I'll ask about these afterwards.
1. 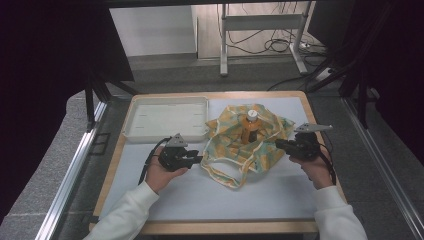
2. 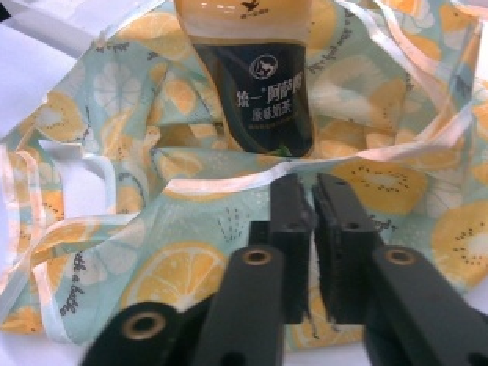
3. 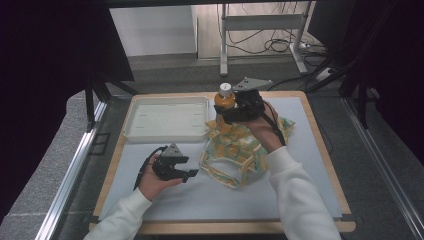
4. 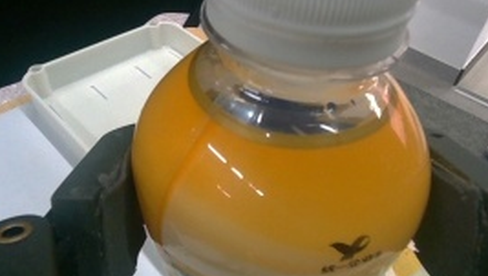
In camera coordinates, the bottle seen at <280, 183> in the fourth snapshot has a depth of 6.4 cm.
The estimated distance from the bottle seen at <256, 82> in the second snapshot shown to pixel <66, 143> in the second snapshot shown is 19.5 cm.
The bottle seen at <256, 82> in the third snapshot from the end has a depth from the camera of 15.4 cm.
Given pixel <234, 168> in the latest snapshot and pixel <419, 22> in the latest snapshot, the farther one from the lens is pixel <419, 22> in the latest snapshot.
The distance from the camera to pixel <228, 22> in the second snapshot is 13.2 cm.
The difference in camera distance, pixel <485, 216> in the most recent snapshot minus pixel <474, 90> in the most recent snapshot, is -154.8 cm.
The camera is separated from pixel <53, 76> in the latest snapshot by 45.8 cm.
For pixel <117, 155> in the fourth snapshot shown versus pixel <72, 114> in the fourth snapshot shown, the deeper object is pixel <72, 114> in the fourth snapshot shown.
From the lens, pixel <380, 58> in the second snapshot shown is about 20.3 cm away.
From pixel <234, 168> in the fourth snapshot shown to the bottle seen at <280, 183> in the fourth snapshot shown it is 0.8 cm.
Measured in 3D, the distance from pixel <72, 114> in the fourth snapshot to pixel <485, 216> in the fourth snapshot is 44.4 cm.
